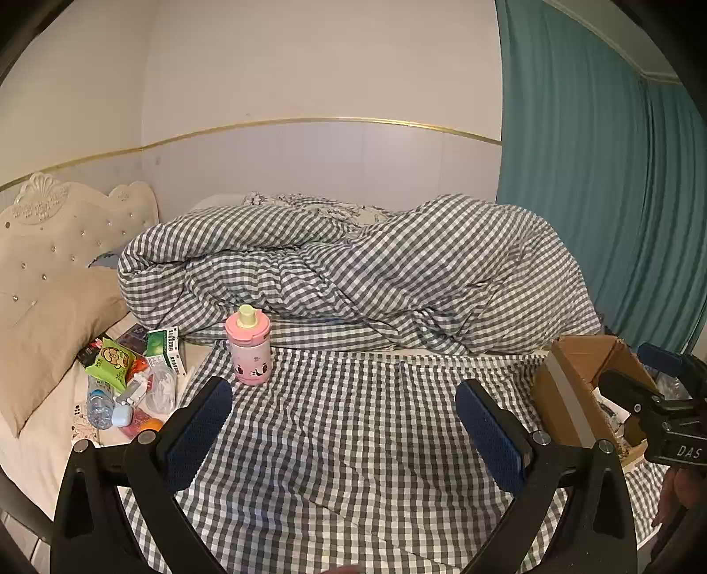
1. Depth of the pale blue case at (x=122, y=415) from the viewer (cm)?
approximately 35.6 cm
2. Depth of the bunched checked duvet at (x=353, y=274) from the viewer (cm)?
approximately 51.8 cm
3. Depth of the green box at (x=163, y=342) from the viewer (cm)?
approximately 47.7 cm
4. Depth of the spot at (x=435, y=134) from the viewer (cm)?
approximately 107.9 cm
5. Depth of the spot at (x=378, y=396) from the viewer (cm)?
approximately 48.7 cm
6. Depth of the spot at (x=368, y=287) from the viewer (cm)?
approximately 52.7 cm
